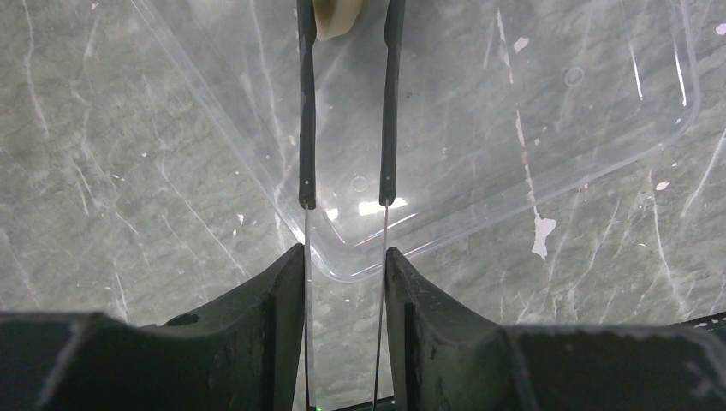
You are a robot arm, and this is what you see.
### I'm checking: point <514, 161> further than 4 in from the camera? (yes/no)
Yes.

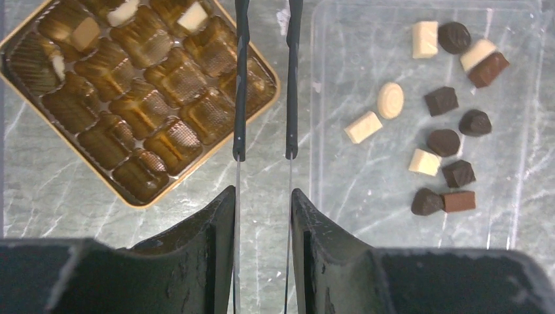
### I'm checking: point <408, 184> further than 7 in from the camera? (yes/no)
Yes.

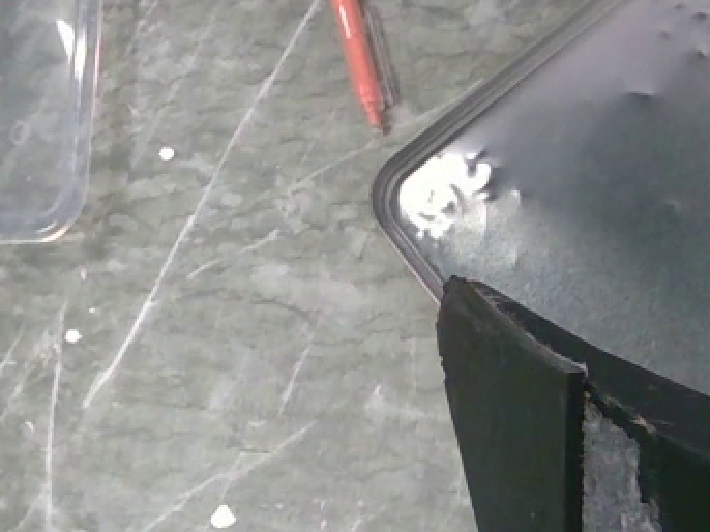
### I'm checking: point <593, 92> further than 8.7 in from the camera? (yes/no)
Yes.

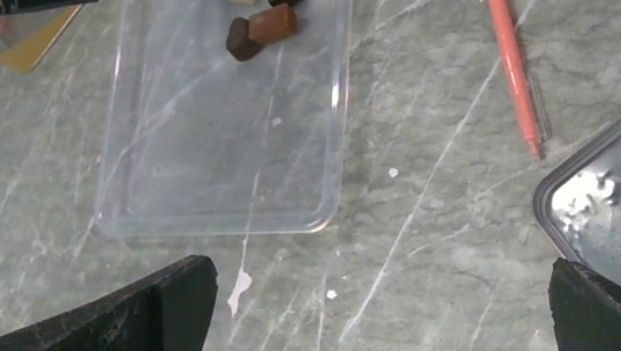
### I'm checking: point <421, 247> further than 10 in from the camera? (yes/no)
Yes.

